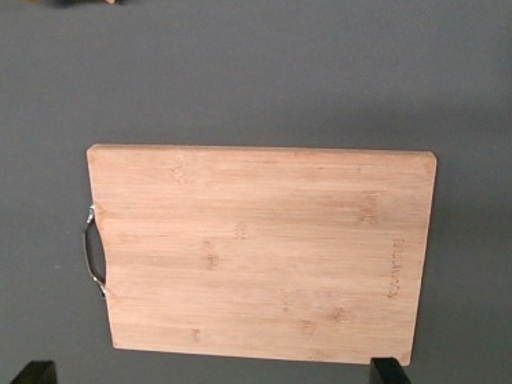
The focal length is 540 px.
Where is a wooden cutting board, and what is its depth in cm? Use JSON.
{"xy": [252, 253], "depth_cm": 54.1}
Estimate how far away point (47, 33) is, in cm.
49.1
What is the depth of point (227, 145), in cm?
51.3
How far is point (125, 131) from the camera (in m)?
0.518
